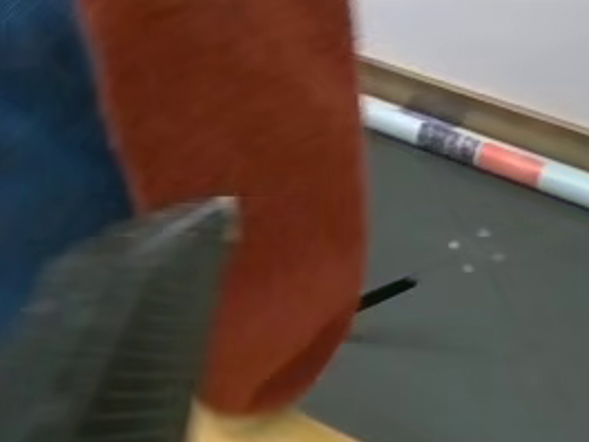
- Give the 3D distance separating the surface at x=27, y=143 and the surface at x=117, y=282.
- 0.184 m
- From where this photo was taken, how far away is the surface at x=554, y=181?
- 1.246 m
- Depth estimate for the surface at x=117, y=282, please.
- 0.082 m
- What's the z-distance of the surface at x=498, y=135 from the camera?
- 1.296 m
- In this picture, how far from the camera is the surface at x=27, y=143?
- 0.255 m
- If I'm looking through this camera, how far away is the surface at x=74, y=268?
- 0.086 m
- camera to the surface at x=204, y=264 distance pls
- 0.097 m
